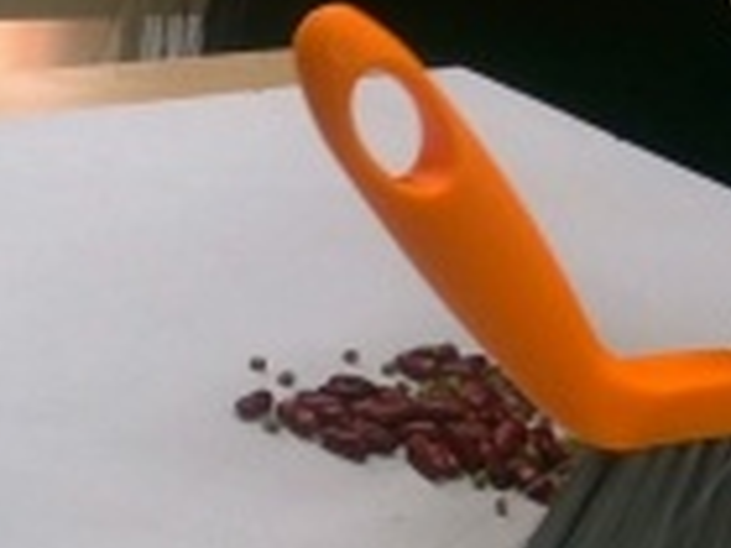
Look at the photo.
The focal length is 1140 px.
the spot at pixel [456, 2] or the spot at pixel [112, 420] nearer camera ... the spot at pixel [112, 420]
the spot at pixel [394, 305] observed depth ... 436 millimeters
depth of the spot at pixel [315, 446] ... 336 millimeters
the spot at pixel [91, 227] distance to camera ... 434 millimeters
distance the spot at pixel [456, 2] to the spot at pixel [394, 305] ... 936 millimeters
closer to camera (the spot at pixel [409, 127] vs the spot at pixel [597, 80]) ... the spot at pixel [409, 127]
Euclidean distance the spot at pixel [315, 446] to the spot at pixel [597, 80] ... 895 millimeters
